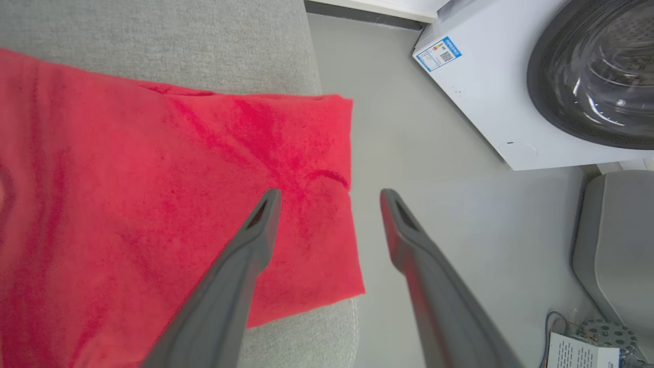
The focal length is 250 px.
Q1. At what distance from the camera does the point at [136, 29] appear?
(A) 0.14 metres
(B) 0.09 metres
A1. A

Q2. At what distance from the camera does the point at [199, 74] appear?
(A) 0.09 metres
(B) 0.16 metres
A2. B

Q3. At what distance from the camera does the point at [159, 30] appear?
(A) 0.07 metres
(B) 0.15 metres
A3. B

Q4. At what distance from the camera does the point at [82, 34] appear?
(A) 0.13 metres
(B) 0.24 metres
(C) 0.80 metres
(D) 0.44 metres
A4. A

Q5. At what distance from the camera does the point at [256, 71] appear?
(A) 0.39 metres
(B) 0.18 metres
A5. B

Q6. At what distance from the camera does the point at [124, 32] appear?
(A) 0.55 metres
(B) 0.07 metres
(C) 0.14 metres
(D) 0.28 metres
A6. C

